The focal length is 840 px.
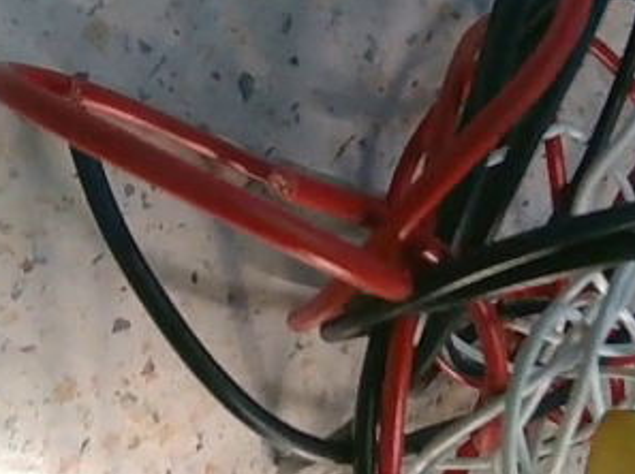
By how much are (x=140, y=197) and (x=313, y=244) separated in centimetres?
4.2

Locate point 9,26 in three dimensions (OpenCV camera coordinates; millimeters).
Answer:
(-37, -25, 96)

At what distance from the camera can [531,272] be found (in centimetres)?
9.9

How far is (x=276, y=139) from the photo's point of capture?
0.131m

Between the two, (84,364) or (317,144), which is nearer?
(84,364)

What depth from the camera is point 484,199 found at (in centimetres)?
10.6

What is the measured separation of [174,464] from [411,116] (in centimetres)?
7.2

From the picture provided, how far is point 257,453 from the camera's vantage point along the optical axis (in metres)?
0.145

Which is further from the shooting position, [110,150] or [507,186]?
[507,186]

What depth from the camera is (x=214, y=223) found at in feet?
0.414

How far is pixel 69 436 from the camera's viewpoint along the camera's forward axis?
0.117m

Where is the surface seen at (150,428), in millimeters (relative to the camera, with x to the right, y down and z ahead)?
(-25, 29, 128)

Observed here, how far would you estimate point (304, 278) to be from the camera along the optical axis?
143 millimetres

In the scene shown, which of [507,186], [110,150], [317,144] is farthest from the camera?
[317,144]

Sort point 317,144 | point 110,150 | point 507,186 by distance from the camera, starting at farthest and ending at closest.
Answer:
point 317,144 → point 507,186 → point 110,150

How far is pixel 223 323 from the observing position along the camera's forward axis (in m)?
0.132

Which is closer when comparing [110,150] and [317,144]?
[110,150]

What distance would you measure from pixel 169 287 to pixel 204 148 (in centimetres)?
2.2

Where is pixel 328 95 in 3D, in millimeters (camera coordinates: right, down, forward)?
(2, -23, 136)

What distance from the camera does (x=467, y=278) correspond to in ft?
0.328

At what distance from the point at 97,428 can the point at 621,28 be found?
14.7 centimetres
